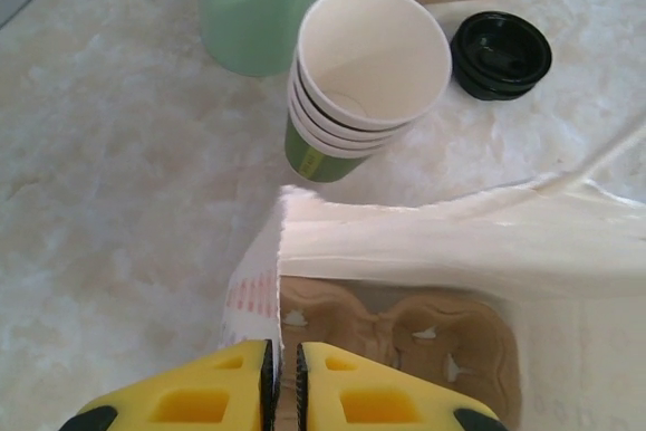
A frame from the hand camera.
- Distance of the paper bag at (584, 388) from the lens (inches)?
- 8.9 inches, roughly.
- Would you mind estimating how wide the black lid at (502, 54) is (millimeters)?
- About 87 millimeters across.
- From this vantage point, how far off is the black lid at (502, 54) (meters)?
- About 0.420 meters.
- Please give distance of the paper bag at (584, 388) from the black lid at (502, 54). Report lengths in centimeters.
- ~31.3 centimeters
